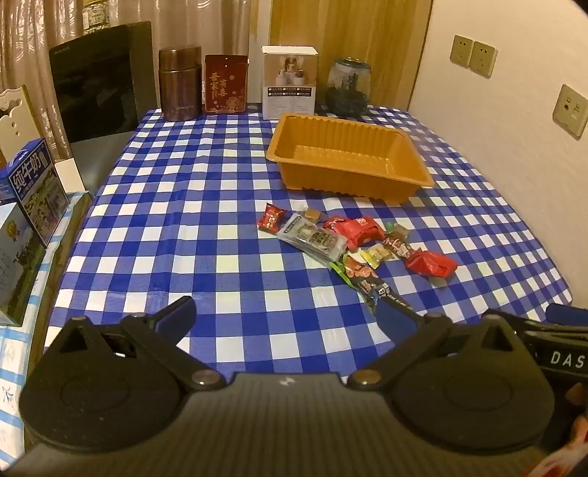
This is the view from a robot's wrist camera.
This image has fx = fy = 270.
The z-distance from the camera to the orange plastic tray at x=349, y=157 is 21.7 inches.
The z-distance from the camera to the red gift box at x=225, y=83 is 23.8 inches.
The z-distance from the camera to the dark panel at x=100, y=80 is 25.0 inches.
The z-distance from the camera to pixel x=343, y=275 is 12.7 inches.
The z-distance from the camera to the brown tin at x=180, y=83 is 22.1 inches.
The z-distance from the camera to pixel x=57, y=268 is 22.4 inches.
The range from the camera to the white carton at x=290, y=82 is 23.7 inches.
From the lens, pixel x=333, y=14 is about 23.2 inches away.
